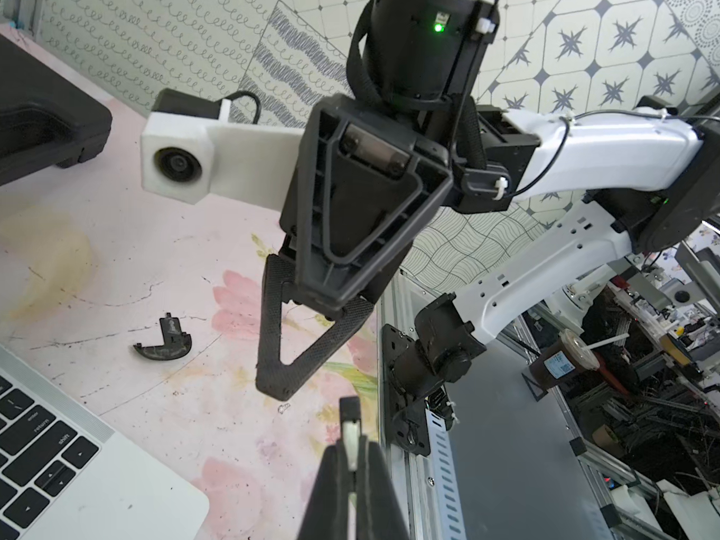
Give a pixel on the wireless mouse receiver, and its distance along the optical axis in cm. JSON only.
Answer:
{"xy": [347, 411], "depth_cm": 9.9}

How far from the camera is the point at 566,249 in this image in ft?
1.347

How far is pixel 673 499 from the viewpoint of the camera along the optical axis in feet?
2.667

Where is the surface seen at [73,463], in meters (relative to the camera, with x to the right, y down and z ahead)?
(-0.202, 0.127, 0.247)

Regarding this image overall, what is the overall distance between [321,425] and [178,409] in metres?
0.158

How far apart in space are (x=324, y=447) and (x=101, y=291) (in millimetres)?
276

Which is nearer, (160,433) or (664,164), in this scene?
(160,433)

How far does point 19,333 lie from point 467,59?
38.4 cm

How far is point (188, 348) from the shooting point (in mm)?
362

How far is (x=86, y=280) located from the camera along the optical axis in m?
0.345

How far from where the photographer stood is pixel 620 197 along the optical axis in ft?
1.281

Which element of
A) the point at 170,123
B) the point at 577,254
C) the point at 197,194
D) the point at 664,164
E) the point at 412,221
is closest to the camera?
the point at 412,221

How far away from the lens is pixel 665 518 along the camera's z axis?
0.803 metres

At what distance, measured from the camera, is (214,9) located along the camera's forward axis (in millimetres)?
559

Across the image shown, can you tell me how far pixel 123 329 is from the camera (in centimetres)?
33.7

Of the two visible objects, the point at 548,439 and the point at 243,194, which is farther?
the point at 548,439

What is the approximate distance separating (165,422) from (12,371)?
115 mm

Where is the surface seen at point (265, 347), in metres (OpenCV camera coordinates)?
(-0.044, 0.033, 0.164)
